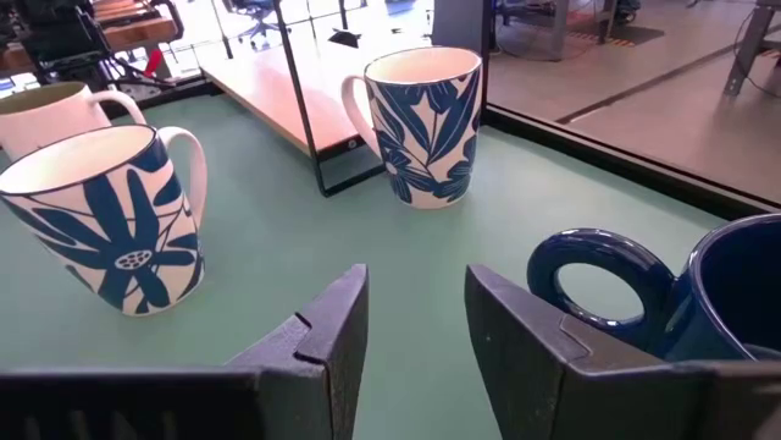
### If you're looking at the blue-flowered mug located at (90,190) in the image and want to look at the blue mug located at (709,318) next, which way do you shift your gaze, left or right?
right

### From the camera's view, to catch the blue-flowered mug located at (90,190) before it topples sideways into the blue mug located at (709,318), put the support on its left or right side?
right

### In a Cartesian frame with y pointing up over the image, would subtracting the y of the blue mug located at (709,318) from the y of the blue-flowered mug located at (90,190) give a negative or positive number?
positive

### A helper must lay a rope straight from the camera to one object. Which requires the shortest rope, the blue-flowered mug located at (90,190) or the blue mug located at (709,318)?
the blue mug

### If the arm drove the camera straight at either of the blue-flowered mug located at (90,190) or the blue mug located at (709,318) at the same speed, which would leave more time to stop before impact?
the blue-flowered mug

